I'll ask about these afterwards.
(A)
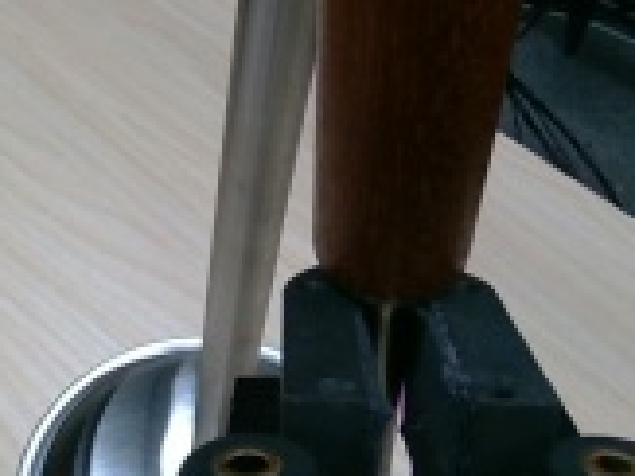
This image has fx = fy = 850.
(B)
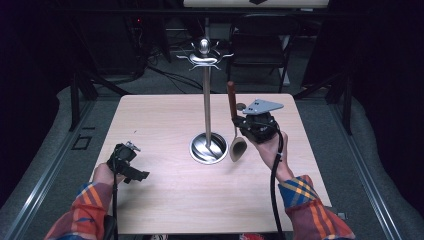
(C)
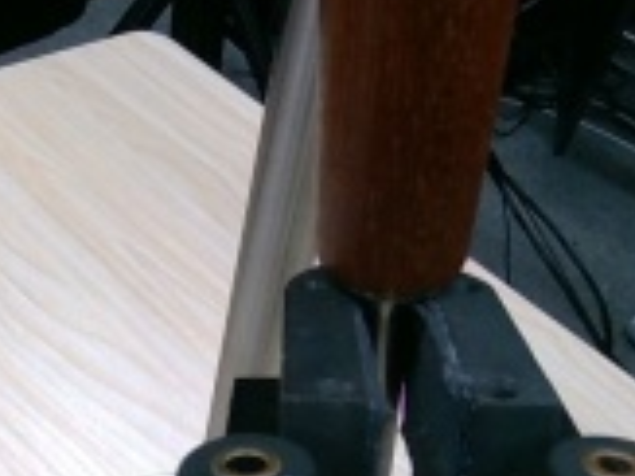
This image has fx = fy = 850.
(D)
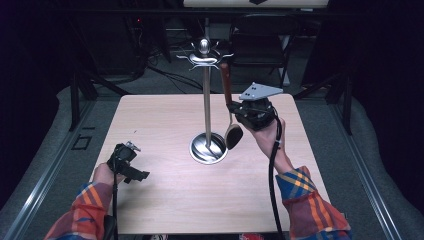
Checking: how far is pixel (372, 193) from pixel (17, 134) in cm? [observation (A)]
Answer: 55.8
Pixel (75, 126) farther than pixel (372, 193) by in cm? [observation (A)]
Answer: 52.7
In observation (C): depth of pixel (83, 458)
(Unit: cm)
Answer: 42.1
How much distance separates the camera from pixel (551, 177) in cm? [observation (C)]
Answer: 245.0
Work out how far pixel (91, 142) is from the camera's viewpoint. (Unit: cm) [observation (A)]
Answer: 60.3
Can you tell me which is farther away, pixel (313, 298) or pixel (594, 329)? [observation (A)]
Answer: pixel (594, 329)
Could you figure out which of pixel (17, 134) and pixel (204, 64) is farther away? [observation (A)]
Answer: pixel (204, 64)
